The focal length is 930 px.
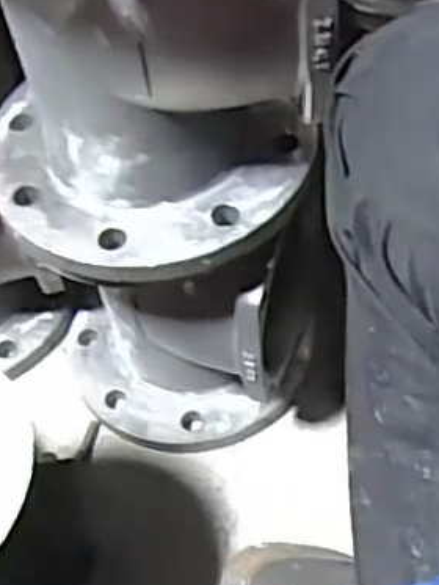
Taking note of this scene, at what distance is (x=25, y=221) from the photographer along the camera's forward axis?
56.6 centimetres

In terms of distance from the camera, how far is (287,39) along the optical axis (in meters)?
0.462

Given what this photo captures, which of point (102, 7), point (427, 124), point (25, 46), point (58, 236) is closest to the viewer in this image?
point (427, 124)

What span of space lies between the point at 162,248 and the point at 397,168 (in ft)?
0.627

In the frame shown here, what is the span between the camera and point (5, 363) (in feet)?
2.684

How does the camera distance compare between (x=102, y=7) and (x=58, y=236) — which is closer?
(x=102, y=7)

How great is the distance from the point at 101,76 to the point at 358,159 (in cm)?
15.6

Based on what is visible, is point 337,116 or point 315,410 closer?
point 337,116

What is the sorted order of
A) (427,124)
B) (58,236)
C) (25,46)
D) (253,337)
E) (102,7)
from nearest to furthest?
(427,124) < (102,7) < (25,46) < (58,236) < (253,337)

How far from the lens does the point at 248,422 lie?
760mm

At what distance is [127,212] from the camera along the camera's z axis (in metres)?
0.561

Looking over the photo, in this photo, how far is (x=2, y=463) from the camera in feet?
1.712

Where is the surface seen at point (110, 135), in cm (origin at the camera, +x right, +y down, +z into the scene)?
(-6.1, -8.8, 52.1)

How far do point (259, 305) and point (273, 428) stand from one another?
19.6 centimetres

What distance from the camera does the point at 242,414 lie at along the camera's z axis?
2.498ft

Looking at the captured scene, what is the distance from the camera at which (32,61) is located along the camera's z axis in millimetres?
510

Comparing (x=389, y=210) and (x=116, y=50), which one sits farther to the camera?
(x=116, y=50)

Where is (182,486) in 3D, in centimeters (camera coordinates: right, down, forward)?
(-2.9, 15.6, 75.4)

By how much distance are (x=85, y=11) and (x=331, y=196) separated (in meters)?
0.149

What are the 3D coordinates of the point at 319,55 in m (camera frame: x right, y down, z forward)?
(0.051, -0.121, 0.467)

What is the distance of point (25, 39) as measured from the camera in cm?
49.8

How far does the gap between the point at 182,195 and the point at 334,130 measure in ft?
0.485

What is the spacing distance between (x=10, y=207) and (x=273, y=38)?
0.674 ft
